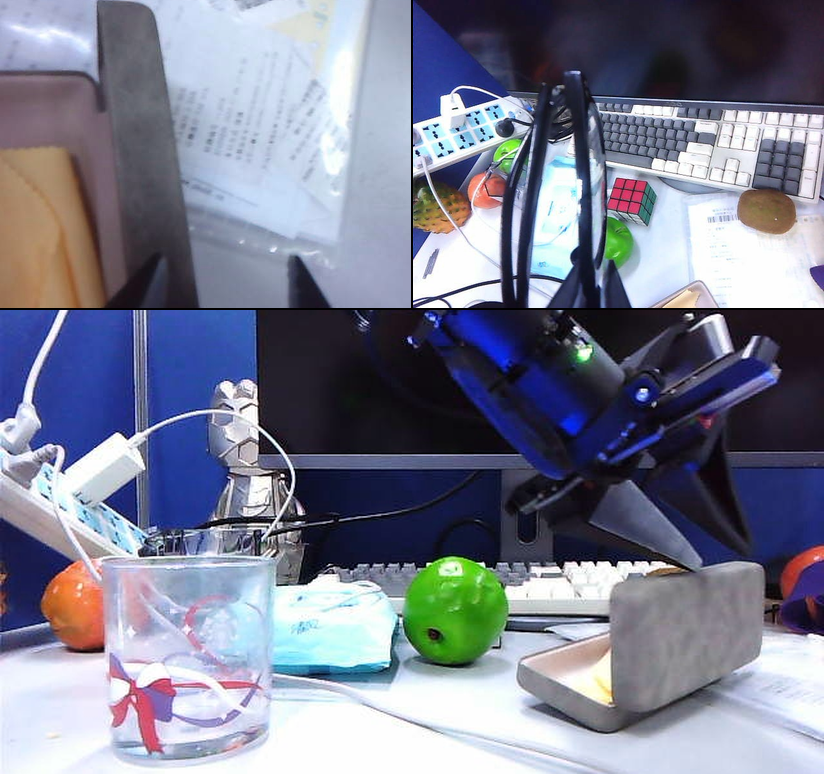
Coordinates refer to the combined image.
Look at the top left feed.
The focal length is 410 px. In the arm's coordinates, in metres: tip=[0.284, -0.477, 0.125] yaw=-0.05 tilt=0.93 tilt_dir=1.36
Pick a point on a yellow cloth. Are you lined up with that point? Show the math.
Yellow cloth: at (13, 232)
Going straight down, the gripper lands at: (194, 267)
Offset right in the image: about -0.068 m
Offset up in the image: about 0.010 m
Image right, in the arm's axes = (cos(yaw), sin(yaw)) = (cos(-0.05), sin(-0.05)) = (0.999, -0.050)
Image up, in the arm's axes = (-sin(yaw), cos(yaw)) = (0.050, 0.999)
Move = offset right * image right + offset up * image up = -0.068 * (0.999, -0.050) + 0.010 * (0.050, 0.999) = (-0.067, 0.013) m
New position = tip + move = (0.284, -0.477) + (-0.067, 0.013) = (0.217, -0.464) m
Distance to move = sqrt((-0.067)^2 + 0.013^2) = 0.068 m
Lined up (within 0.02 m)? 0.068 >= 0.02, so no
